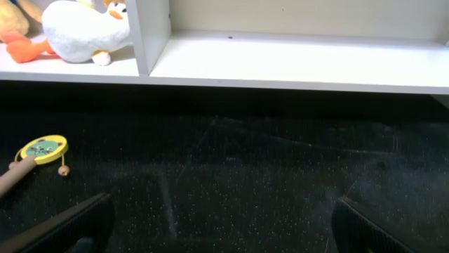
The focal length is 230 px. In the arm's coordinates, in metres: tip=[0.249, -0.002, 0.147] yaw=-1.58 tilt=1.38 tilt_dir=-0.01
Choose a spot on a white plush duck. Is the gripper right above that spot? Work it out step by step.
White plush duck: pixel (86, 34)
Where the gripper would land: below the image
Gap right in the image ≈ -0.174 m
Gap up in the image ≈ 0.231 m
Image right, in the arm's axes = (cos(yaw), sin(yaw)) = (cos(-1.58), sin(-1.58)) = (-0.009, -1.000)
Image up, in the arm's axes = (-sin(yaw), cos(yaw)) = (1.000, -0.009)
Move = gap right × image right + gap up × image up = -0.174 × (-0.009, -1.000) + 0.231 × (1.000, -0.009) = (0.233, 0.172) m
Target = tip + move = (0.249, -0.002) + (0.233, 0.172) = (0.482, 0.170) m
Length of the move = √(0.233² + 0.172²) = 0.290 m
Lined up (within 0.02 m)? 0.290 ≥ 0.02, so no
